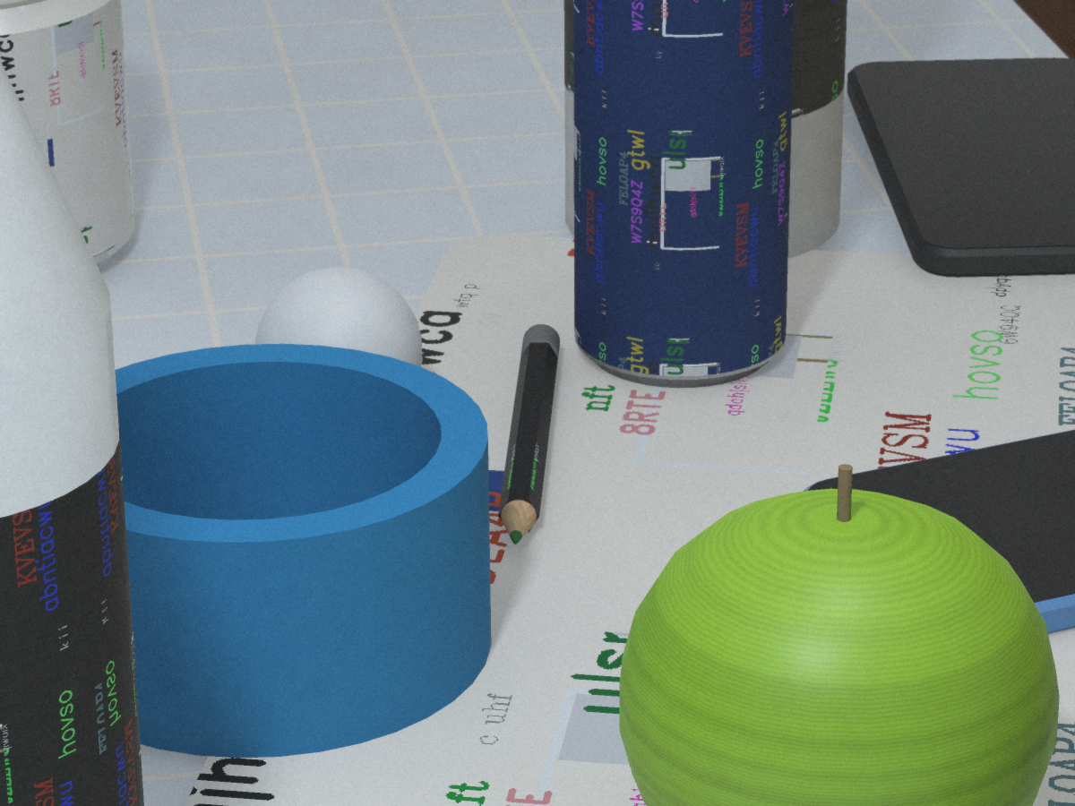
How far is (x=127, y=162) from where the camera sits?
2.949 feet

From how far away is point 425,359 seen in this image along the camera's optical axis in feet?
2.759

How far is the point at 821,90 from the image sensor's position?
88.8cm

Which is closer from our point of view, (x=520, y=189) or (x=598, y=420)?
(x=598, y=420)

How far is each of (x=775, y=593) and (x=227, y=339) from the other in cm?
30.5

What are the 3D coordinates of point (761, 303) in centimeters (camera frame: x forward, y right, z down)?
(81.9, 5.5, -2.4)

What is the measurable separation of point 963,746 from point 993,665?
15 mm

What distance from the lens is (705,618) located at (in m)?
0.585

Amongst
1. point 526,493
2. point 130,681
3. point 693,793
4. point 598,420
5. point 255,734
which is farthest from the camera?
point 598,420

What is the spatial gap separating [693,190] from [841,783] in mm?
254

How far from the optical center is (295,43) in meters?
1.072

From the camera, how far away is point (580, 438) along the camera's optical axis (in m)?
0.798

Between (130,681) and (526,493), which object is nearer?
(130,681)

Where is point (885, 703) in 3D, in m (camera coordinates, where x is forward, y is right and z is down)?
(0.571, 0.059, 0.051)

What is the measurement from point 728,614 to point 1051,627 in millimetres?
145

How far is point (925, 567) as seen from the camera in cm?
58.5

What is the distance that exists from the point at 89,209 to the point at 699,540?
32.2 cm

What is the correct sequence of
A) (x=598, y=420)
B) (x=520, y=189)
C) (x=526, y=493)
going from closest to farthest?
1. (x=526, y=493)
2. (x=598, y=420)
3. (x=520, y=189)

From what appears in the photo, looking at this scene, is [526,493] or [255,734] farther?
[526,493]

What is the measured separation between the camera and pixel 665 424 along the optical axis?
0.805 m

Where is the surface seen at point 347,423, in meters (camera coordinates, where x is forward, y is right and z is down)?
(0.724, -0.041, 0.004)

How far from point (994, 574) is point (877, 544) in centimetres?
2.3

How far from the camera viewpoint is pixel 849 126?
99.8 centimetres
